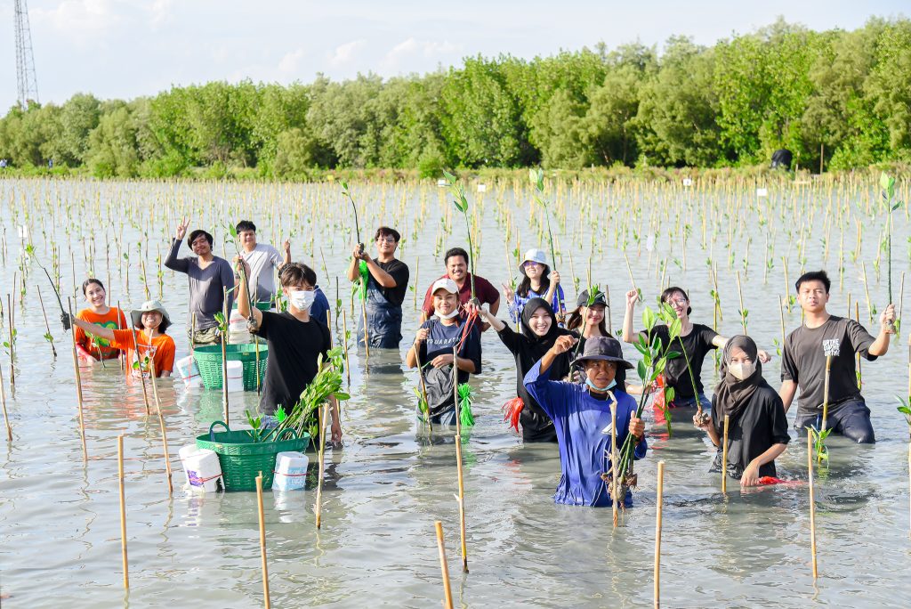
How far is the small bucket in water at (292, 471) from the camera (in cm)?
704.3
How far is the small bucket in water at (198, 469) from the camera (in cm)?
695.7
